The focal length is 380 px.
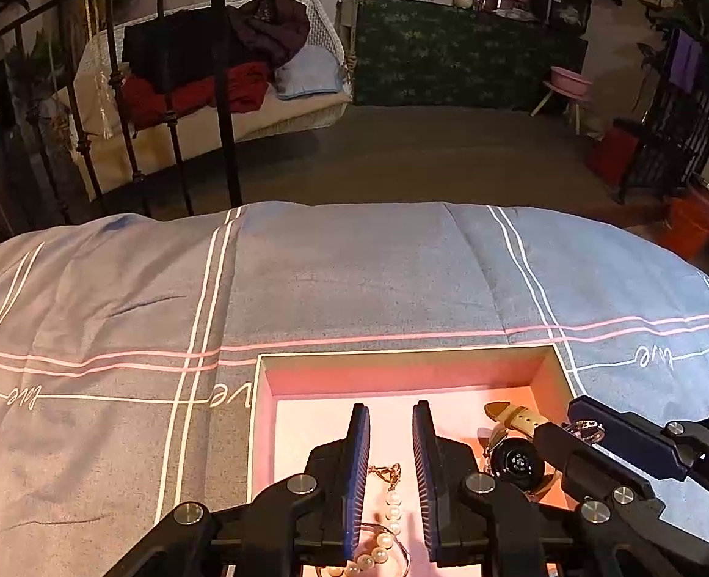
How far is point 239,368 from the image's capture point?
27.6 centimetres

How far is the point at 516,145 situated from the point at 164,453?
221.1 centimetres

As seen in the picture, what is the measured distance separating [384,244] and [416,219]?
0.197 ft

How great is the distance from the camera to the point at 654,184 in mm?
1588

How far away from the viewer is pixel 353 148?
1.76 meters

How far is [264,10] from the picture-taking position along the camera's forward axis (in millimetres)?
1298

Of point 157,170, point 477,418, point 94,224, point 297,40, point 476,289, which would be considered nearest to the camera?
point 477,418

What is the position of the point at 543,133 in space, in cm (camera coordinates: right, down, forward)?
(124.0, -107.8, 215.4)

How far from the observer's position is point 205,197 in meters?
1.36

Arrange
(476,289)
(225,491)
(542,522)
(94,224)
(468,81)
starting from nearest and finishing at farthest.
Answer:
(542,522), (225,491), (476,289), (94,224), (468,81)

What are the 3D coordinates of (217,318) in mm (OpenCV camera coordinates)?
(-121, 24, 316)

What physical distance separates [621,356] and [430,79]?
7.799 feet

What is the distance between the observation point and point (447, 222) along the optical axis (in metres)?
0.41

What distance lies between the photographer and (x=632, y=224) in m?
1.43

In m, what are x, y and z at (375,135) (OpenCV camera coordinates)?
(0.100, -0.819, 1.888)

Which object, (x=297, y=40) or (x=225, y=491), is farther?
(x=297, y=40)

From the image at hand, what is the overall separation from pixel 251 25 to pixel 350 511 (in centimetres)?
167.3

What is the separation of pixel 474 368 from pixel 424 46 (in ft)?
7.82

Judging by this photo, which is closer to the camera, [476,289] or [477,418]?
[477,418]

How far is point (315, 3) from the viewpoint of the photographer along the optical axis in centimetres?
141.3

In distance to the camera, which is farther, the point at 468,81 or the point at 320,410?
the point at 468,81

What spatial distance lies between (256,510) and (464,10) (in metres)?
2.68

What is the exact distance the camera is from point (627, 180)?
4.816ft
